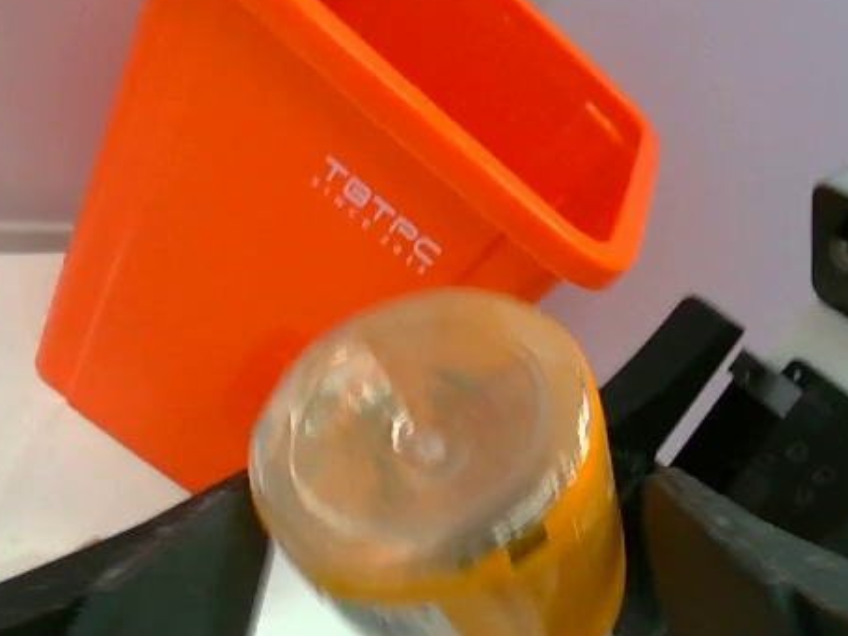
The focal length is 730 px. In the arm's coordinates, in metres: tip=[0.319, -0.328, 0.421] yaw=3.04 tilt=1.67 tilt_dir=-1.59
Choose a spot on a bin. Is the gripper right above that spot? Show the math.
Bin: pixel (351, 127)
Going straight down, the gripper lands at: (457, 479)
Offset right in the image ≈ -0.027 m
Offset up in the image ≈ 0.254 m
Image right, in the arm's axes = (cos(yaw), sin(yaw)) = (cos(3.04), sin(3.04)) = (-0.995, 0.101)
Image up, in the arm's axes = (-sin(yaw), cos(yaw)) = (-0.101, -0.995)
Move = offset right · image right + offset up · image up = -0.027 · (-0.995, 0.101) + 0.254 · (-0.101, -0.995) = (0.001, -0.255) m
Target = tip + move = (0.319, -0.328) + (0.001, -0.255) = (0.320, -0.583) m
Distance to move = √(0.001² + (-0.255)²) = 0.255 m
Lined up (within 0.02 m)? 0.255 ≥ 0.02, so no
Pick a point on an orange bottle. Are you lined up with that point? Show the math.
Orange bottle: pixel (433, 474)
Going straight down, the gripper lands at: (457, 479)
Offset right in the image ≈ -0.014 m
Offset up in the image ≈ -0.014 m
Image right, in the arm's axes = (cos(yaw), sin(yaw)) = (cos(3.04), sin(3.04)) = (-0.995, 0.101)
Image up, in the arm's axes = (-sin(yaw), cos(yaw)) = (-0.101, -0.995)
Move = offset right · image right + offset up · image up = -0.014 · (-0.995, 0.101) + (-0.014) · (-0.101, -0.995) = (0.015, 0.013) m
Target = tip + move = (0.319, -0.328) + (0.015, 0.013) = (0.334, -0.315) m
Distance to move = √(0.015² + 0.013²) = 0.01985 m
Lined up (within 0.02 m)? 0.01985 < 0.02, so yes
